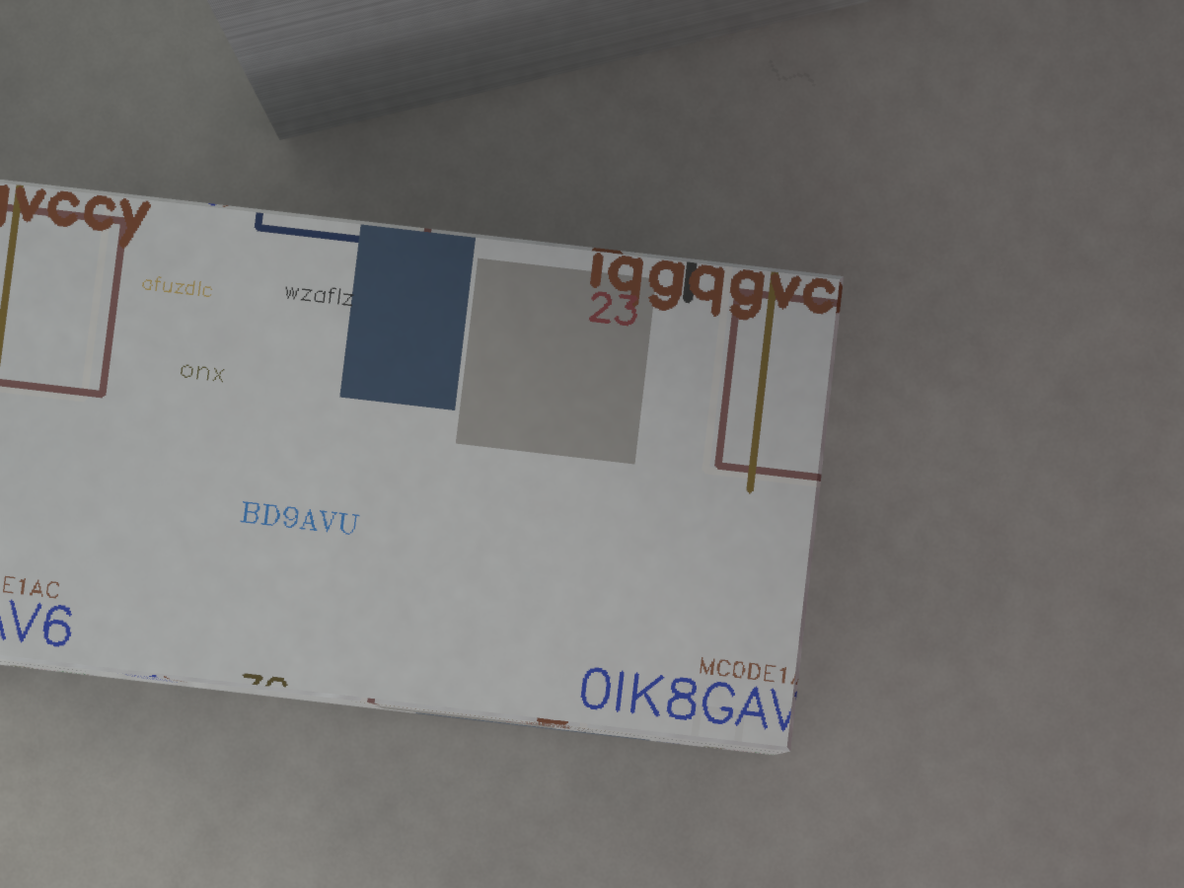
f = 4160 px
Prompt: is the camera less than 0.4 meters away from point (772, 719)
Write 1 for yes and 0 for no.
Response: 0

Prompt: How long would a straight line from point (397, 66) to point (772, 719) be?
Response: I get 0.159 meters.

Prompt: What distance is point (138, 421) from the camera at?
Response: That's 0.822 meters.

Prompt: How far from the camera would you say point (724, 204) is?
Response: The depth is 0.917 meters.

